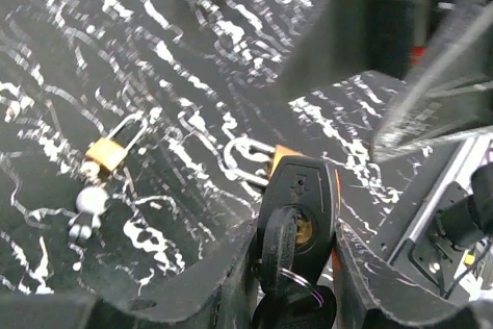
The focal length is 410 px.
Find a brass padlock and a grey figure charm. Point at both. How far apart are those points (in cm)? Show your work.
Brass padlock: pixel (107, 153), depth ≈ 39.5 cm
Grey figure charm: pixel (94, 199), depth ≈ 35.9 cm
Difference in the image plane ≈ 4.3 cm
Depth difference = 39.5 - 35.9 = 3.6 cm
Straight-line distance = √(difference in the image plane² + depth difference²) = √(4.3² + 3.6²) = 5.6 cm
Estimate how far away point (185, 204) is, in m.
0.42
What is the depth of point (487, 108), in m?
0.20
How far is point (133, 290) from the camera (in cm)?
35.9
